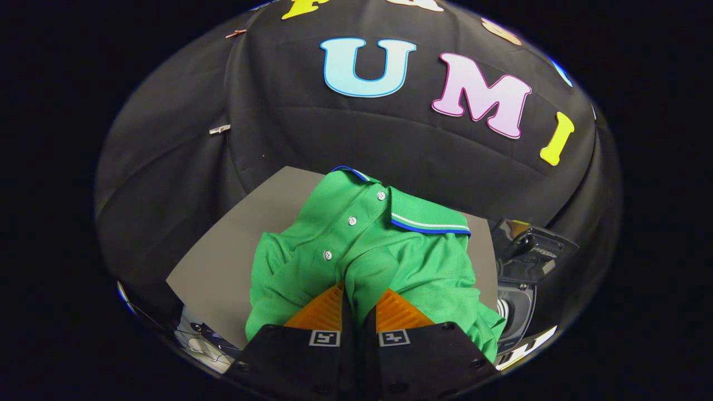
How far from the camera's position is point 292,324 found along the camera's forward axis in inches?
2.81

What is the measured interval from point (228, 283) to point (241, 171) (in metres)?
0.904

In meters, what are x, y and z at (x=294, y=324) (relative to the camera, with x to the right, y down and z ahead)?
(-0.037, 0.077, 0.072)

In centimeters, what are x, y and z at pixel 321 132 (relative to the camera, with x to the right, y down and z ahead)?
(-17.4, -35.3, 70.2)

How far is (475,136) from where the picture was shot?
558mm

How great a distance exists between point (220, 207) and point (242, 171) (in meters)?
0.270

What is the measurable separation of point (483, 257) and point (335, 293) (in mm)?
214

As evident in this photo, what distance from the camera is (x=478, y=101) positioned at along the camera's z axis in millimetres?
450

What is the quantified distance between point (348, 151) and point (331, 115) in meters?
0.198

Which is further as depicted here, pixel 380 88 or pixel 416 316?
pixel 380 88

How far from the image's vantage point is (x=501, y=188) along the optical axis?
0.667 meters

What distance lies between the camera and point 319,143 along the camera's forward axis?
747 mm

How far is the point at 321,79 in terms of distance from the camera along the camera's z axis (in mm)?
520

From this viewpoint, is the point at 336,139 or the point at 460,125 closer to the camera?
the point at 460,125

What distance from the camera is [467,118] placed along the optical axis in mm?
520

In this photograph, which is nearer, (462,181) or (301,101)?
(301,101)

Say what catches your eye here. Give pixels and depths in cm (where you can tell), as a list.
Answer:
- black cloth wall [167, 140]
- green polo shirt [368, 250]
- striped collar [428, 219]
- dark machine [523, 262]
- button placket [351, 221]
- grey table [222, 262]: 17.1 cm

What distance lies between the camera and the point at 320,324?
0.075 metres
